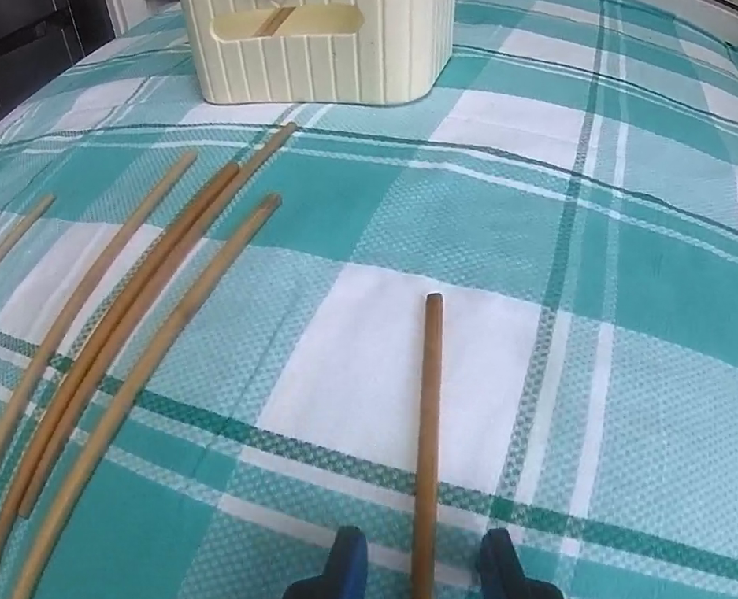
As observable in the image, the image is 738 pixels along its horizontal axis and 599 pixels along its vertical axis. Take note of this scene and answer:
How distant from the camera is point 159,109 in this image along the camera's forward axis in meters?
0.316

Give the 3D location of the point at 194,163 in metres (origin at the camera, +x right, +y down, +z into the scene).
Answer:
(-0.096, -0.079, 0.250)

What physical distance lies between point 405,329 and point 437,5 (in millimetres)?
212

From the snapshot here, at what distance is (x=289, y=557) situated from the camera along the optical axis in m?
0.116

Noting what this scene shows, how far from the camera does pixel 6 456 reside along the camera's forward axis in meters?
0.142

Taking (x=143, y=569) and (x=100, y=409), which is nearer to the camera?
(x=143, y=569)

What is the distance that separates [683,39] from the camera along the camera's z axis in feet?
1.430

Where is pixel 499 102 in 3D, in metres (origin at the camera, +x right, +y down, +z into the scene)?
(0.076, -0.126, 0.276)

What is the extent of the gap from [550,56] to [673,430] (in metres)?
0.325

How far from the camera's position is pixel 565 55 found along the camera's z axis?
34.4cm

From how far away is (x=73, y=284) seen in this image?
0.650 ft

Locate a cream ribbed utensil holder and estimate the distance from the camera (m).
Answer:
(335,26), 0.244 m

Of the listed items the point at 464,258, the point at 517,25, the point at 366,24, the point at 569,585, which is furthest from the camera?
the point at 517,25

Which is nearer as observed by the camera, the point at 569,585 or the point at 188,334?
the point at 569,585

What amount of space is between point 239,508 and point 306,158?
174 mm

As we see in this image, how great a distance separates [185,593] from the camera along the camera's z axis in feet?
0.360

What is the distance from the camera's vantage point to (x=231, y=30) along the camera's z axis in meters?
0.257

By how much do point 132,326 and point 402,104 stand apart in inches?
7.71
